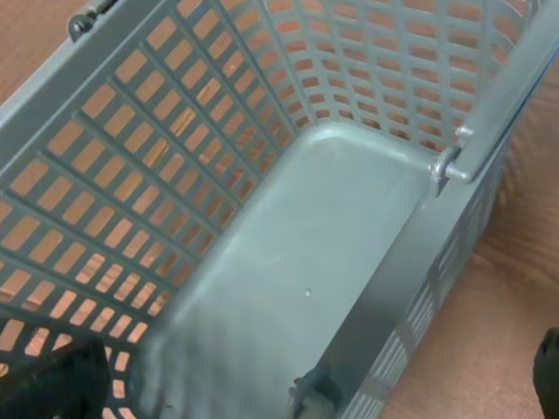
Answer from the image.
Question: Side of the grey basket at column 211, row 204 with respect to the end effector: left or right?
Answer: Left for the grey basket.

Question: What's the forward offset of the grey basket from the fingertips along the tool axis? Roughly is fine.
Answer: 0.34 metres from the fingertips.

